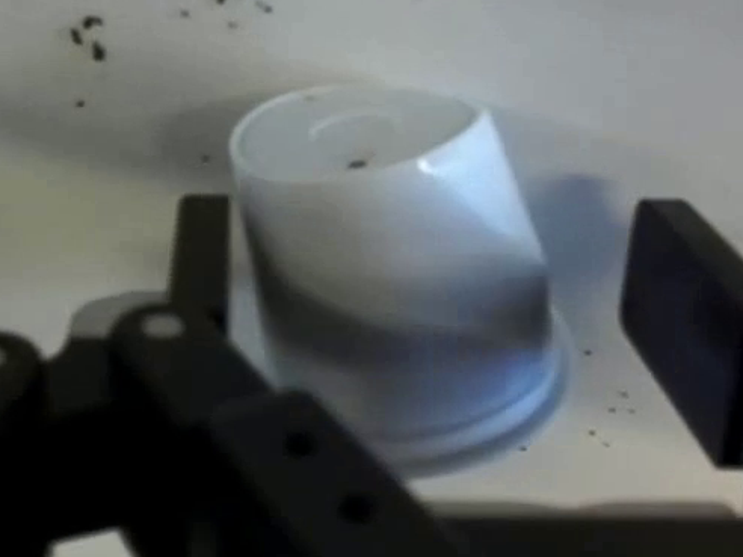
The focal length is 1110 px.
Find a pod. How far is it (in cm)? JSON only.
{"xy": [396, 249], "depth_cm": 15.0}
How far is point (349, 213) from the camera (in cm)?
15.0
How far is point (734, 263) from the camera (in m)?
0.140
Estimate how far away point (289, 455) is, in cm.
9.4
